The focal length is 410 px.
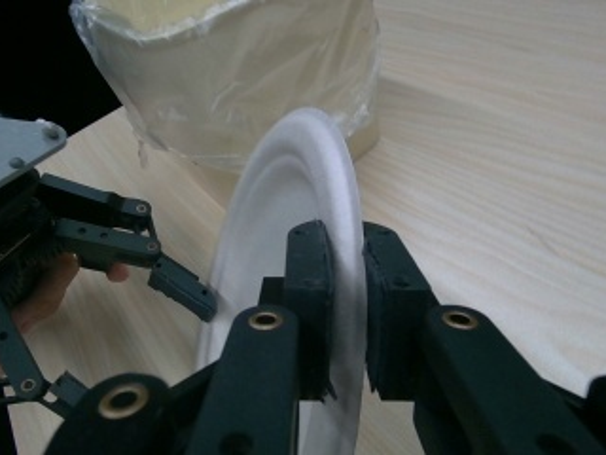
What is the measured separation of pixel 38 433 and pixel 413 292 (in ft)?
0.836

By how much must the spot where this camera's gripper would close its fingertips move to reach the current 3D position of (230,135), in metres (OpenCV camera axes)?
(-0.050, -0.058, 0.120)

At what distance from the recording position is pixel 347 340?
0.273 ft

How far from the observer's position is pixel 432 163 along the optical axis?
0.986 ft

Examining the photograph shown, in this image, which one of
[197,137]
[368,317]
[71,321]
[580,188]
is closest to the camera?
[368,317]

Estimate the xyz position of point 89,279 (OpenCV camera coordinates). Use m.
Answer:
(-0.159, 0.039, 0.305)

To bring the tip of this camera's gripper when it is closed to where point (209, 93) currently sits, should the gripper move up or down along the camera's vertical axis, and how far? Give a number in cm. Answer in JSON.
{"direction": "up", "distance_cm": 7.6}

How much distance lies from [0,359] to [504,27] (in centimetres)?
47.6

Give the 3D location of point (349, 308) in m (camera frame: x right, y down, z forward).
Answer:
(0.010, 0.017, 0.085)

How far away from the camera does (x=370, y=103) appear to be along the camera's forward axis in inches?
10.56

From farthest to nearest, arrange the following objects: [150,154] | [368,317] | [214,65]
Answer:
[150,154]
[214,65]
[368,317]

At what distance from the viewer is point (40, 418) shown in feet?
0.781

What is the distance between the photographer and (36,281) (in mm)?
216

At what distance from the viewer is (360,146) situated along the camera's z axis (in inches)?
12.47

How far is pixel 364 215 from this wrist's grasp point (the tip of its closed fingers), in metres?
0.175

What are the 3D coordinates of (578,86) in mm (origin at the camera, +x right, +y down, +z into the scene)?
(216, -111, 321)

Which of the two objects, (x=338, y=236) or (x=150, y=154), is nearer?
(x=338, y=236)

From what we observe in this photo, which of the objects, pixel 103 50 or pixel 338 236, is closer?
pixel 338 236

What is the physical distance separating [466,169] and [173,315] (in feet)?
0.729

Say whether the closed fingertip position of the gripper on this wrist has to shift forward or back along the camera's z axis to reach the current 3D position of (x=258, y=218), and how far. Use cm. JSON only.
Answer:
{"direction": "forward", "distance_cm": 8.5}

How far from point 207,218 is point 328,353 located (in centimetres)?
25.4

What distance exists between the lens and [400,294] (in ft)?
0.242

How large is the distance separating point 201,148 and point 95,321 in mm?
143

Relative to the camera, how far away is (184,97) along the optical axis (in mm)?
214

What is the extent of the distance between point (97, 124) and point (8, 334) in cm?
37.1

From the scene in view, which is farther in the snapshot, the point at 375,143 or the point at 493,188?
the point at 375,143

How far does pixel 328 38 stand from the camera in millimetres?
241
